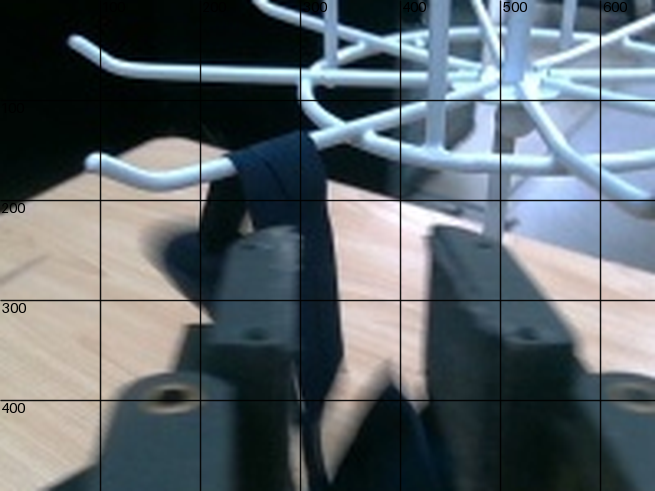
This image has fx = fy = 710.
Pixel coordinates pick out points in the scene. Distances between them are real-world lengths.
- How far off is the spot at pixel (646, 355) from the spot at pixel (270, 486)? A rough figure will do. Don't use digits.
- Thirty-seven centimetres
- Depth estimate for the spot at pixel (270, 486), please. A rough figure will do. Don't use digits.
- Eight centimetres
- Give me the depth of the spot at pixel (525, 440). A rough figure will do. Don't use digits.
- Eight centimetres
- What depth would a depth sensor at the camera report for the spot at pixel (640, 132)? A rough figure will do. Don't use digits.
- Two hundred twenty-eight centimetres
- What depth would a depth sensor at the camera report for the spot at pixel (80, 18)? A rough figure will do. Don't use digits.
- One hundred twenty-eight centimetres
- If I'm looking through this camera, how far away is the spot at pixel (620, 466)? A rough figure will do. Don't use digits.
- Six centimetres
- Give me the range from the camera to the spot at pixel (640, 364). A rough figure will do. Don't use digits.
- Thirty-nine centimetres
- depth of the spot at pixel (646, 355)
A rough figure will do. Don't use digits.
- Forty centimetres
